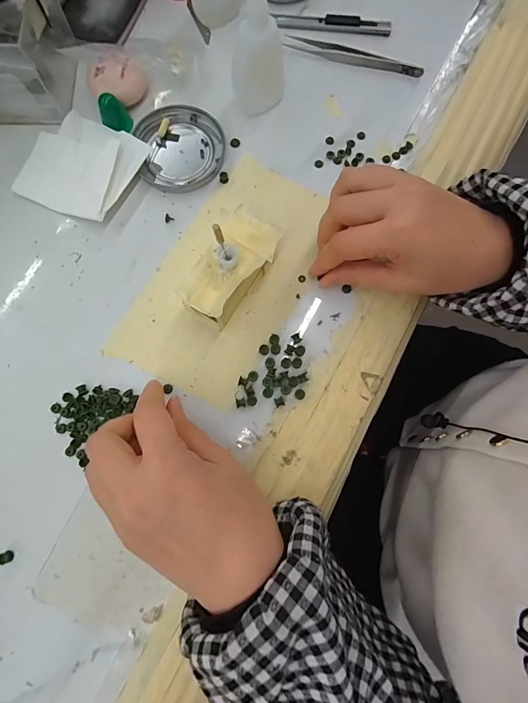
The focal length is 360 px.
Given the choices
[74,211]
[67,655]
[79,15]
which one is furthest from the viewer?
[79,15]

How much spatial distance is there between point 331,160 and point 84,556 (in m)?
0.36

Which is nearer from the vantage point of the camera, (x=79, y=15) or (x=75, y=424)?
(x=75, y=424)

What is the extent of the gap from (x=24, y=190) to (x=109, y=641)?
34.1cm

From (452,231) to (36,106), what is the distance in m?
0.34

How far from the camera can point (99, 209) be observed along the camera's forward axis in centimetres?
27.9

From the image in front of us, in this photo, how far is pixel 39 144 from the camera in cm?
29.9

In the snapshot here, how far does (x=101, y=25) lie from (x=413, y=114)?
0.30m

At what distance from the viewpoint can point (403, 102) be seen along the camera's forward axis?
325 millimetres

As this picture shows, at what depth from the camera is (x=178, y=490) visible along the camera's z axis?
0.18 metres

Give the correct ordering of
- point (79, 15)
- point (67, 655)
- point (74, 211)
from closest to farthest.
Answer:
point (67, 655) < point (74, 211) < point (79, 15)

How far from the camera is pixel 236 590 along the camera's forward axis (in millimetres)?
185

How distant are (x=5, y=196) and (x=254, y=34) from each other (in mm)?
234

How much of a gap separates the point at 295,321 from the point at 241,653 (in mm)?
197

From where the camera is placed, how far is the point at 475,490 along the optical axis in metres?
0.22

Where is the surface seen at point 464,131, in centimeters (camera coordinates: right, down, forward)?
(17.3, -19.1, 30.9)

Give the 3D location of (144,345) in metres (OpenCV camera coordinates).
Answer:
(-0.091, -0.005, 0.278)

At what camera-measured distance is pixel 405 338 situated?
283 millimetres

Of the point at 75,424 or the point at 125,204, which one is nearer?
the point at 75,424

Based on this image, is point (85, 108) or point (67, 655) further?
point (85, 108)

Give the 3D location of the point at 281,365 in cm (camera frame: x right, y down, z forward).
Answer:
(1.3, 1.0, 27.7)

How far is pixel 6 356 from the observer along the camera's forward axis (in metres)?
0.28

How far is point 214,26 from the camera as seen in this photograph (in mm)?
328
